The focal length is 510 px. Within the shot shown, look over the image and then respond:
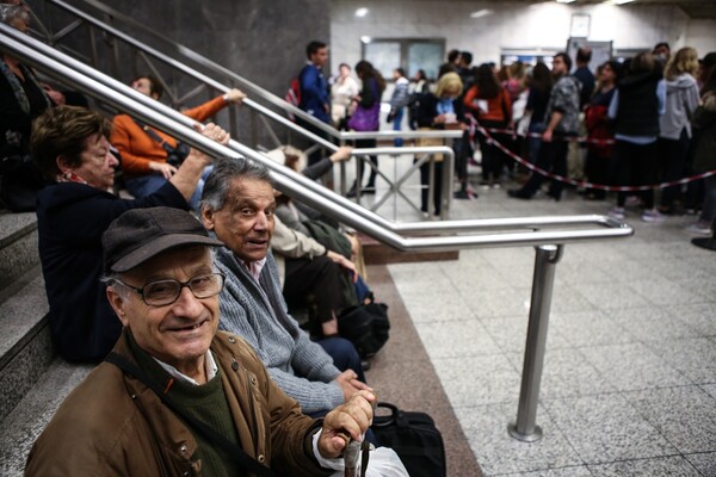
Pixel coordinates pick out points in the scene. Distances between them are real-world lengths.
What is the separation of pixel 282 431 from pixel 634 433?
178 cm

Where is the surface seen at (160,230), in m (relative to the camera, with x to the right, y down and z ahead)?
(-0.39, -0.02, 1.00)

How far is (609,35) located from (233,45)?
1163cm

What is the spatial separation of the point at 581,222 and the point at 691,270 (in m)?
2.77

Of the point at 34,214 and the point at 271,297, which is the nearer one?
the point at 271,297

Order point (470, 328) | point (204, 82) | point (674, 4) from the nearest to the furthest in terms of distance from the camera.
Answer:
point (470, 328) < point (204, 82) < point (674, 4)

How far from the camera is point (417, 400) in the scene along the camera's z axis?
2.53 meters

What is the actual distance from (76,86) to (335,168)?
5500mm

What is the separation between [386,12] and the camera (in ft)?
40.8

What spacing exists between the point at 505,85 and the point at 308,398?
7.96m

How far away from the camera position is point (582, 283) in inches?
158

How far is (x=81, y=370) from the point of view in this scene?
5.96ft

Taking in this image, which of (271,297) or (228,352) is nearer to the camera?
(228,352)

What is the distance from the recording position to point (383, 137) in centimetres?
476

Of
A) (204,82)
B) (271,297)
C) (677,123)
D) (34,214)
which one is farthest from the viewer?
(677,123)

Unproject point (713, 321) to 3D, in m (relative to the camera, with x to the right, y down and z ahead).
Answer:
(2.34, 0.55, 3.33)

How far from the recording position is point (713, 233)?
4758 mm

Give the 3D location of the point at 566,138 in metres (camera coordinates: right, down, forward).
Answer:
(2.65, -1.27, 6.42)

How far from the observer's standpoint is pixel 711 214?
5.11 metres

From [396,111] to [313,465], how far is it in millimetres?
7249

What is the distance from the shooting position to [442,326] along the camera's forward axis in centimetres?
331

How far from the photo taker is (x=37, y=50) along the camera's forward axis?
173cm

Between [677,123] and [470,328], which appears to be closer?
[470,328]
